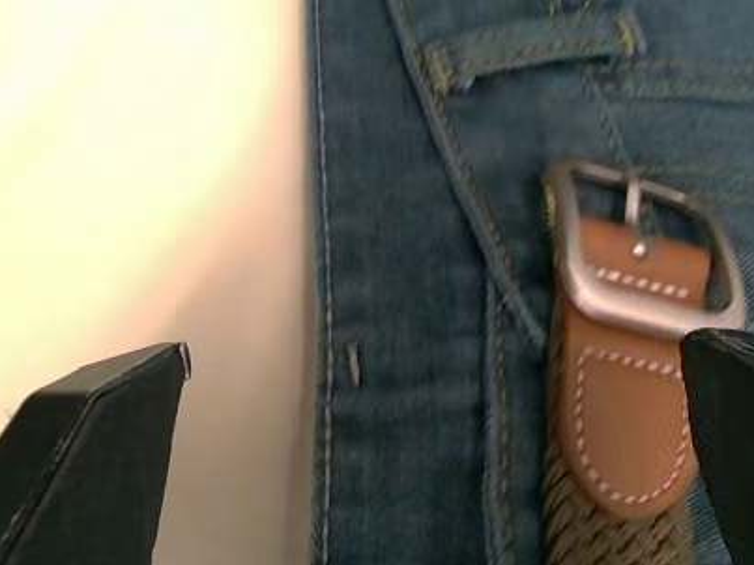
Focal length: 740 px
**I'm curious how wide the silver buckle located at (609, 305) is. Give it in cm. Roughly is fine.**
4 centimeters, roughly.

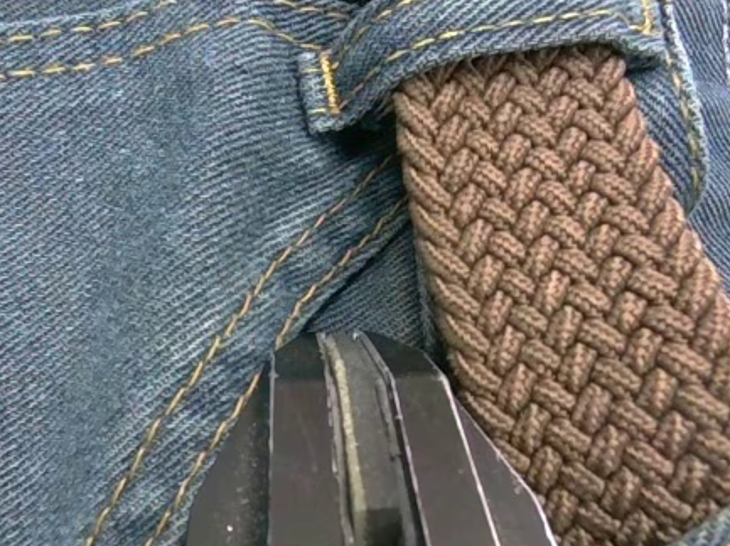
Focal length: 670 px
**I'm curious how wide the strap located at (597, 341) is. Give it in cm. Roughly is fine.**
3 centimeters, roughly.

